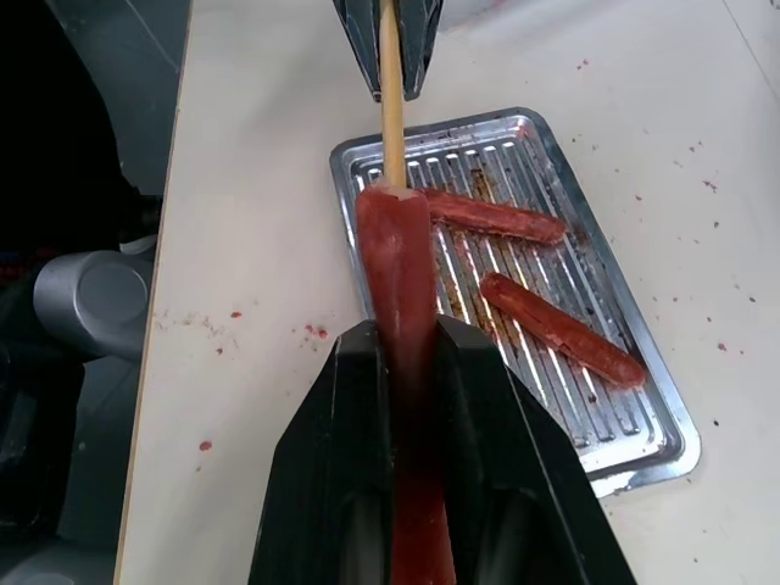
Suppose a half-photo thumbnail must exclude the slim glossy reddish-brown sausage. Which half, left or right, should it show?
left

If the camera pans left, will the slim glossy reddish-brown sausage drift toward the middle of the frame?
no

